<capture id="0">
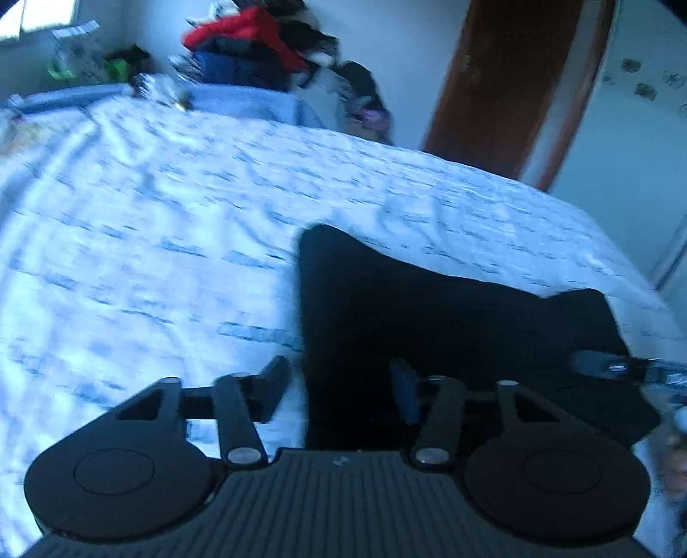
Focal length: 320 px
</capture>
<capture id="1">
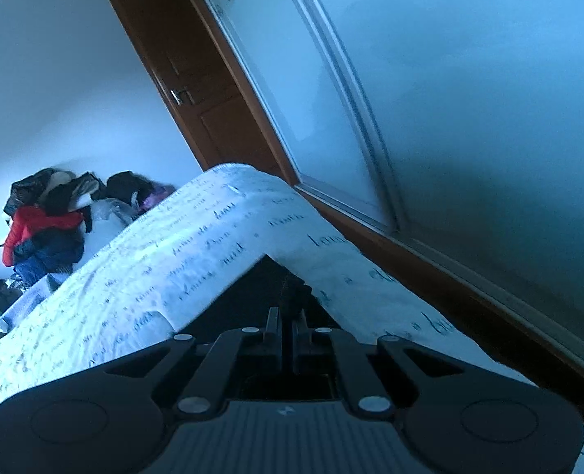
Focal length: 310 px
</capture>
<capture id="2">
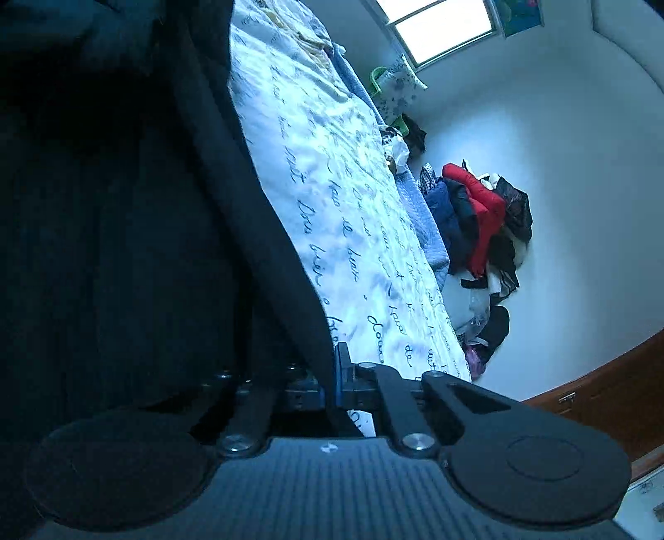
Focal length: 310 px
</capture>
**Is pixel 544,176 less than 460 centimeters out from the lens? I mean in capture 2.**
yes

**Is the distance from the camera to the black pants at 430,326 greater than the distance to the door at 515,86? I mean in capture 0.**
no

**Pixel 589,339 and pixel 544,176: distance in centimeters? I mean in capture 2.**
131.4 centimeters

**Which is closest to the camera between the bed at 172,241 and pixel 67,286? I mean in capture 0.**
pixel 67,286

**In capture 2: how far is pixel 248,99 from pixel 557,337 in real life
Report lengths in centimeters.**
232.4 centimeters

